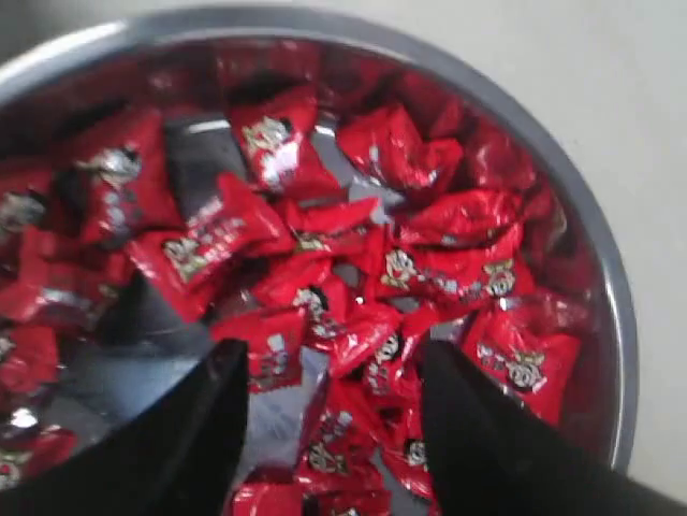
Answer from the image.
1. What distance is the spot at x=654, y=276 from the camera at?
The spot at x=654, y=276 sits about 229 millimetres away.
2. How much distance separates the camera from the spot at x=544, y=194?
The spot at x=544, y=194 sits about 169 millimetres away.
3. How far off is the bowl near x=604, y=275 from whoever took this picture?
It's 170 millimetres away.
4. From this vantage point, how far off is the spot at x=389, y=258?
That's 172 millimetres.
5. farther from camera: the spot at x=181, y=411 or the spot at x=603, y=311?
The spot at x=603, y=311.
